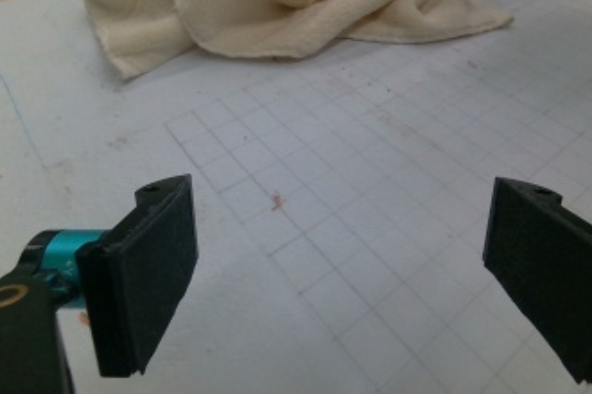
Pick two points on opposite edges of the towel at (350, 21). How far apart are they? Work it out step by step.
True size ≈ 33.9 cm
Edges: (92, 21), (508, 21)
Apparent size = 508 - 92 = 416 px
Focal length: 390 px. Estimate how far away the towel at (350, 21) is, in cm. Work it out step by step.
Distance from the camera = focal length * true size / apparent size = 390 * 33.9 / 416 = 31.8 cm
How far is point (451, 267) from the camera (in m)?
0.18
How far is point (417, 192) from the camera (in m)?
0.21
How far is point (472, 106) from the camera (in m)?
0.26
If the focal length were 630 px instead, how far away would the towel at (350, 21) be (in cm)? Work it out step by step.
Distance from the camera = focal length * true size / apparent size = 630 * 33.9 / 416 = 51.3 cm
